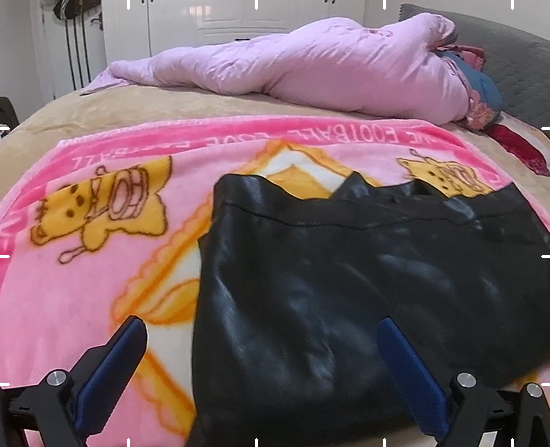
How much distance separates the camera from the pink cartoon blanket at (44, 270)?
23.9 centimeters
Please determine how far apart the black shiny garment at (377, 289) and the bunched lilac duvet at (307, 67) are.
69.3 centimeters
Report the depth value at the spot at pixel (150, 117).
67.9 centimeters
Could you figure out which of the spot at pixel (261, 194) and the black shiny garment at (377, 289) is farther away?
The spot at pixel (261, 194)
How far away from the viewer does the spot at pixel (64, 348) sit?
17.8 centimeters
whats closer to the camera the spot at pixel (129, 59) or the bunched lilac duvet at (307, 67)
The bunched lilac duvet at (307, 67)
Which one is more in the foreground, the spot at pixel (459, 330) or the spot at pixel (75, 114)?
The spot at pixel (459, 330)
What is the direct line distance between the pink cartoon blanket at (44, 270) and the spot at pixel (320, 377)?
30.3 centimeters
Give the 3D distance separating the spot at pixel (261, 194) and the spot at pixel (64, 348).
22.7 centimeters
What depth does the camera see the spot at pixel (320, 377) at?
14.8 centimeters
